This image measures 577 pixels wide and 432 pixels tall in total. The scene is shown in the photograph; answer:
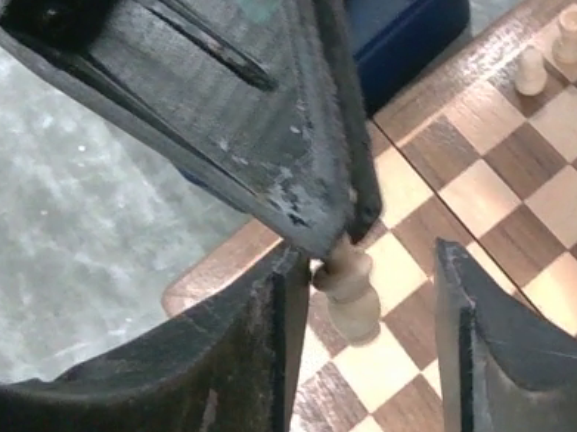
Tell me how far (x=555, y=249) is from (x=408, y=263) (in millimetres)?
70

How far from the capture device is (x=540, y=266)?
28.4 centimetres

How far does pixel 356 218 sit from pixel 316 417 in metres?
0.19

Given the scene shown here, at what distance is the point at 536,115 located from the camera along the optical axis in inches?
11.90

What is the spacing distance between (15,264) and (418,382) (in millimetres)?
256

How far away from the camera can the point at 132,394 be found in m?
0.07

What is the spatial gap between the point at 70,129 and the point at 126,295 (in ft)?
0.39

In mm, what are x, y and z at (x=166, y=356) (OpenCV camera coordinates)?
(-15, 18, 86)

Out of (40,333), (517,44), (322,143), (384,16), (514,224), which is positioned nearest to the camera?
(322,143)

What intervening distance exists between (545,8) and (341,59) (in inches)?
9.09

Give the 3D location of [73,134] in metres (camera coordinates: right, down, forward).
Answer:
(-0.133, -0.052, 0.427)

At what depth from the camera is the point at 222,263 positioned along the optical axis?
0.34m

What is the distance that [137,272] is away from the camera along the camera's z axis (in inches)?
15.17

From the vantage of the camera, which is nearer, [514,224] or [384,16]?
[514,224]

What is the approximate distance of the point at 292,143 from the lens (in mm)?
132

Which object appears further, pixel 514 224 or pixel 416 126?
pixel 416 126

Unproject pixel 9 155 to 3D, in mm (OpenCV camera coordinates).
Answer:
(-174, -40, 439)

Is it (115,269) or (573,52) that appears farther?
(115,269)

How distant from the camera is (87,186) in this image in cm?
41.3

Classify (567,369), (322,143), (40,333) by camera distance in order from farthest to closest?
1. (40,333)
2. (322,143)
3. (567,369)

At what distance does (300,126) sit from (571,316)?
0.655 ft

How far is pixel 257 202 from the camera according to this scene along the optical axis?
5.27 inches

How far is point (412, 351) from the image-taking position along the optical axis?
29.5 cm
